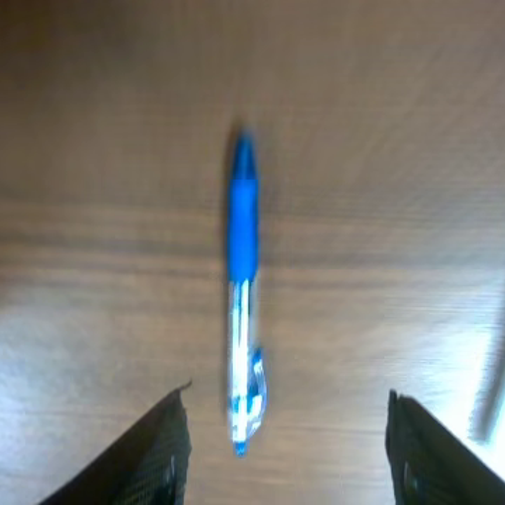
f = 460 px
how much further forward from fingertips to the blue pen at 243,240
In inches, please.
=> Approx. 3 in.
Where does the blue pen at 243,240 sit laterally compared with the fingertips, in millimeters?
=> Best guess: 18 mm to the left.
